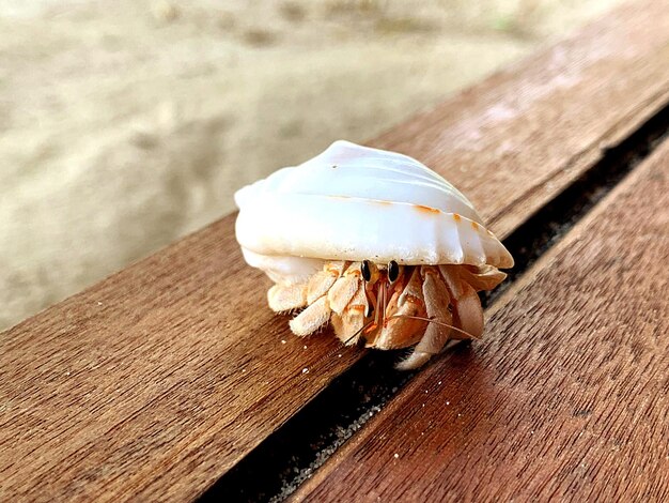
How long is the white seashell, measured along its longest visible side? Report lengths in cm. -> 3.9 cm
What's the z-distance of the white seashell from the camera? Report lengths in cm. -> 15.6 cm
